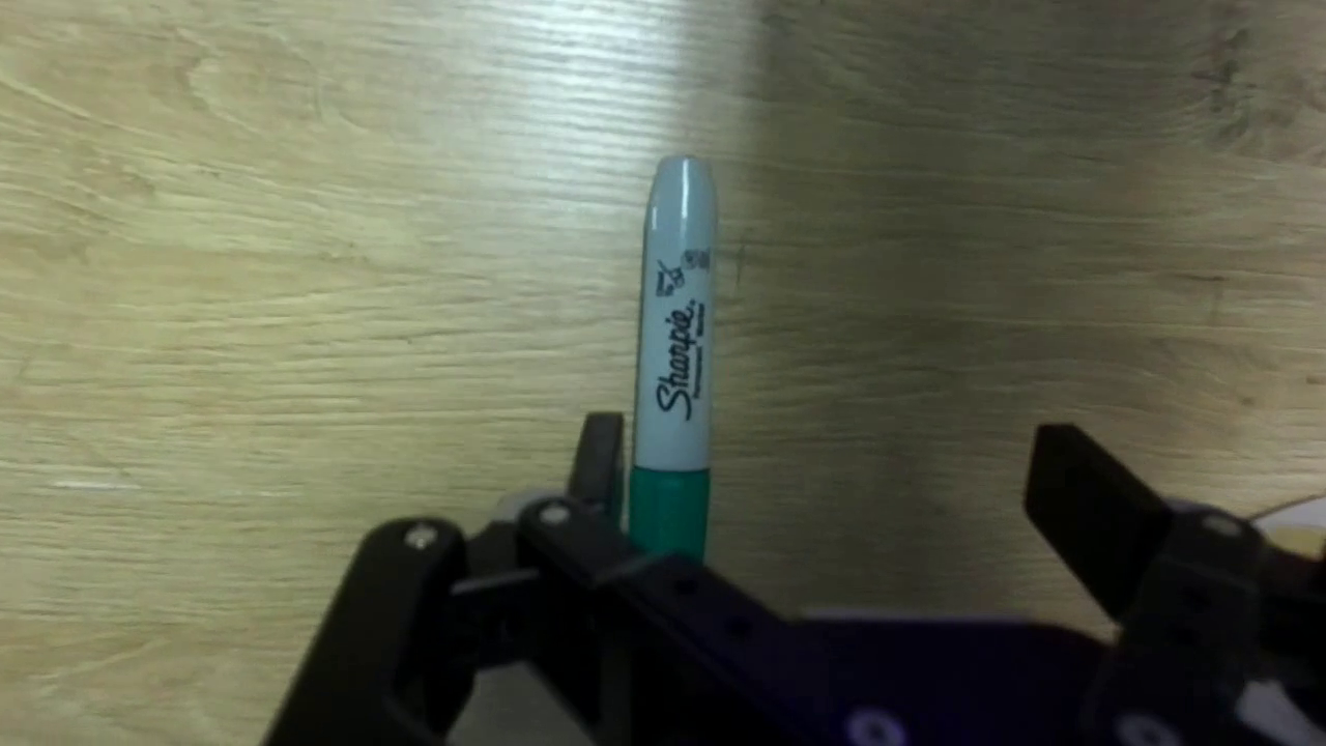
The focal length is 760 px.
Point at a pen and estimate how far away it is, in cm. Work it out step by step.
Location: (675, 343)
Endpoints: (637, 354), (710, 359)
Size in the image = √((710 - 637)² + (359 - 354)²) = 73 px
Actual size ≈ 2.1 cm
Depth = focal length · actual size / size in the image = 760 · 2.1 / 73 = 21.9 cm
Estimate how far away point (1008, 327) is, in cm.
24.1
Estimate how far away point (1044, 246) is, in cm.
23.9
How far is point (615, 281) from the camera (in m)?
0.228
